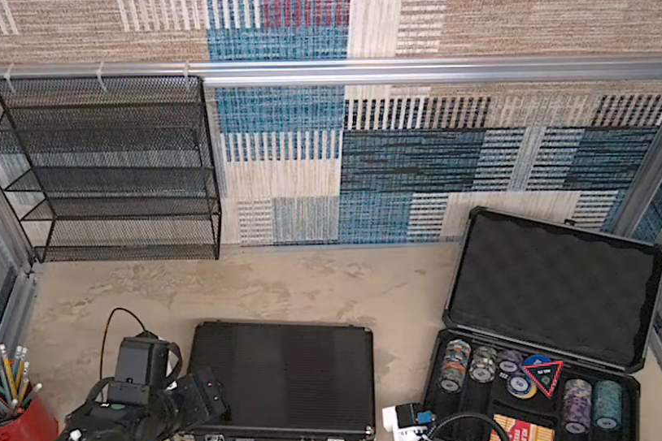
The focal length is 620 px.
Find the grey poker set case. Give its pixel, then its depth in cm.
(542, 344), 101.2 cm
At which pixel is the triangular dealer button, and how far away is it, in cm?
(545, 375), 100.0 cm
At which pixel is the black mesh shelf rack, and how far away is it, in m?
(93, 168), 1.116 m
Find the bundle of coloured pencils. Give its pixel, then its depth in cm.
(2, 386), 89.9 cm
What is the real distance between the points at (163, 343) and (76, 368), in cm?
38.6
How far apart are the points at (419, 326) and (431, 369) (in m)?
0.123
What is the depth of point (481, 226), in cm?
107.5
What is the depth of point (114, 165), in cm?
112.5
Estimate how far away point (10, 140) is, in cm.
101.5
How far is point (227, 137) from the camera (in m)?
1.077
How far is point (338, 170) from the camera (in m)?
1.140
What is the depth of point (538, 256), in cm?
103.8
